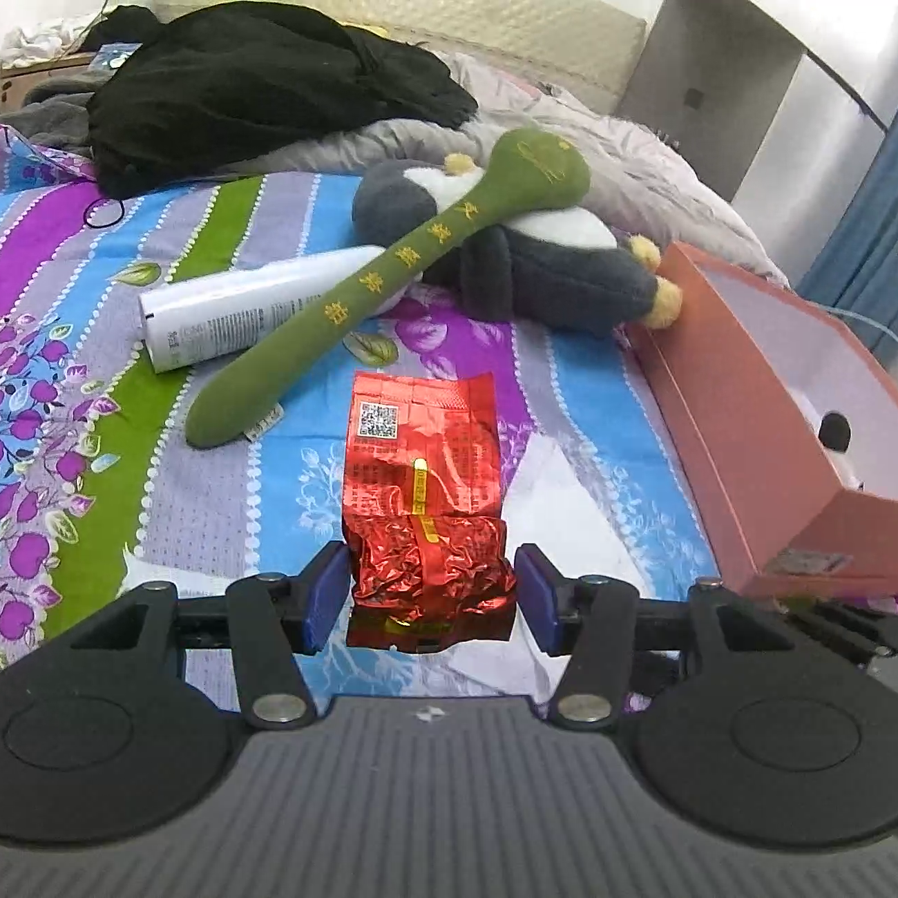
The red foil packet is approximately 5.1 cm in width.
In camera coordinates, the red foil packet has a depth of 15.5 cm.
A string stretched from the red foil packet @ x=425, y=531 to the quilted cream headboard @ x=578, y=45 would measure 211.2 cm.
